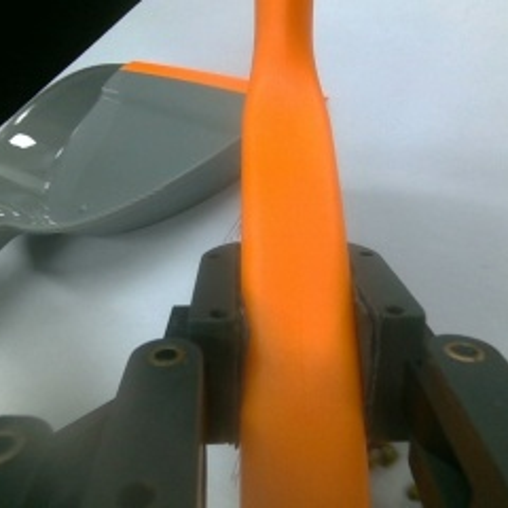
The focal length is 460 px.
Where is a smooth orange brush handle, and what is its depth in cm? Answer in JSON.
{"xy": [303, 470], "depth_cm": 6.9}
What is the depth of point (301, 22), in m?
0.092
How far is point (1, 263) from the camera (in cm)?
25.6
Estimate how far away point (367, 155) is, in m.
0.200
